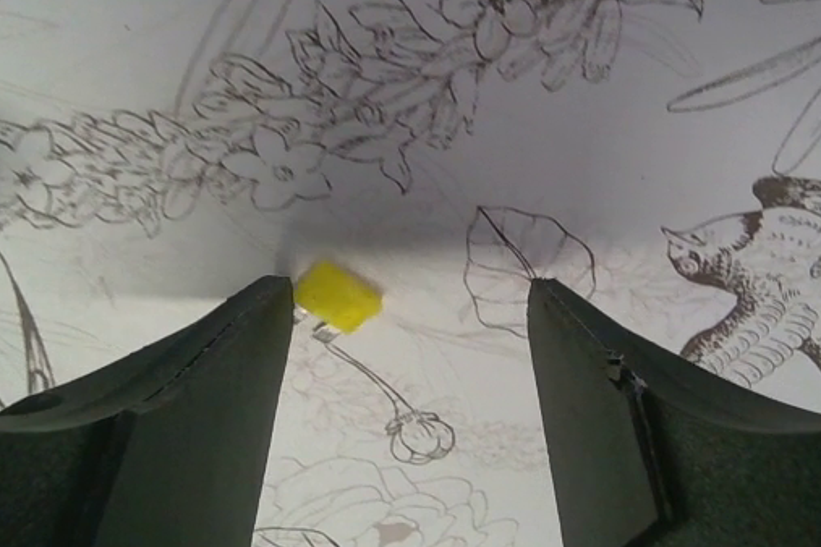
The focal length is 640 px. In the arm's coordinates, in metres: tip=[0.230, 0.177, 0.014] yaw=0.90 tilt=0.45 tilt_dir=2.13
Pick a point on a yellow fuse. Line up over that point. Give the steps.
Yellow fuse: at (337, 296)
Spot straight below the gripper: (391, 276)
Offset right in the image ≈ -0.013 m
Offset up in the image ≈ -0.003 m
Image right, in the arm's axes = (cos(yaw), sin(yaw)) = (cos(0.90), sin(0.90)) = (0.622, 0.783)
Image up, in the arm's axes = (-sin(yaw), cos(yaw)) = (-0.783, 0.622)
Move = offset right × image right + offset up × image up = -0.013 × (0.622, 0.783) + (-0.003) × (-0.783, 0.622) = (-0.006, -0.012) m
New position = tip + move = (0.230, 0.177) + (-0.006, -0.012) = (0.224, 0.165) m
Distance to move = √((-0.006)² + (-0.012)²) = 0.013 m
Lined up before moving (within 0.02 m)? 0.013 < 0.02, so yes
